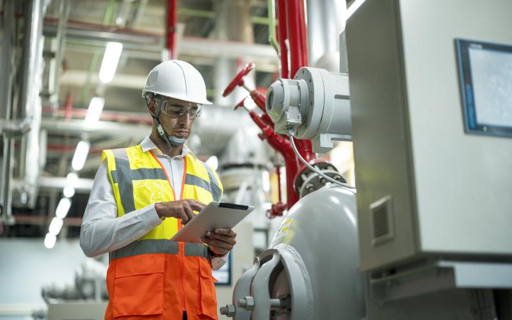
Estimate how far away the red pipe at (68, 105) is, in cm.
873.4
